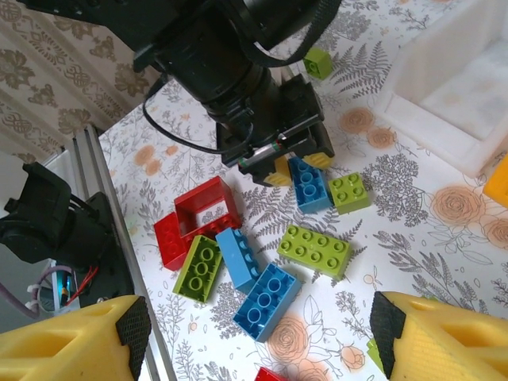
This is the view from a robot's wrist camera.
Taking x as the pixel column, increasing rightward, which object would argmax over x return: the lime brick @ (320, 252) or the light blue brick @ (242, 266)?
the lime brick
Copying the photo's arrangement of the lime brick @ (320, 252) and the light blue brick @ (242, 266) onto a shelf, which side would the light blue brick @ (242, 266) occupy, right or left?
left
